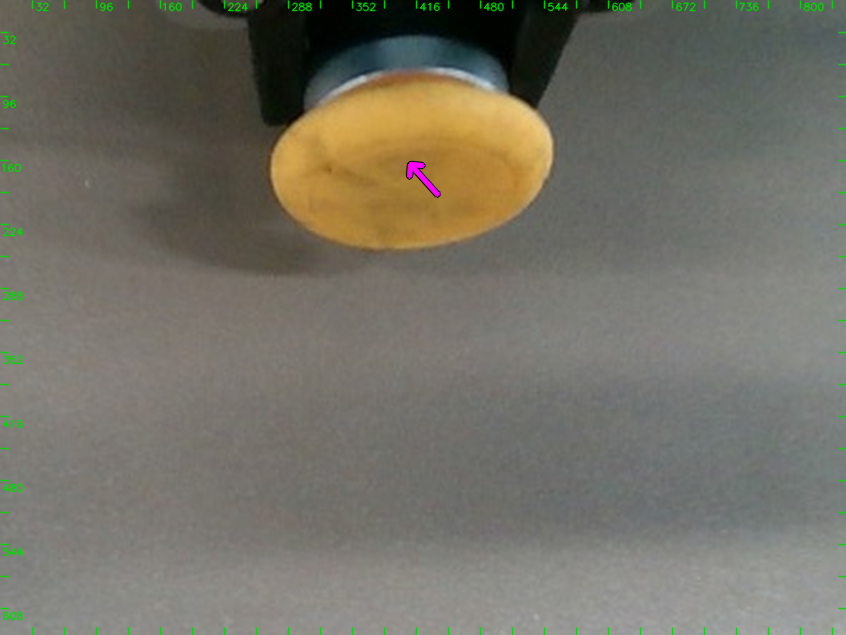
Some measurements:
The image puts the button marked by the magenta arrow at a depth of 134 mm.
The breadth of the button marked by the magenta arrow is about 39 mm.
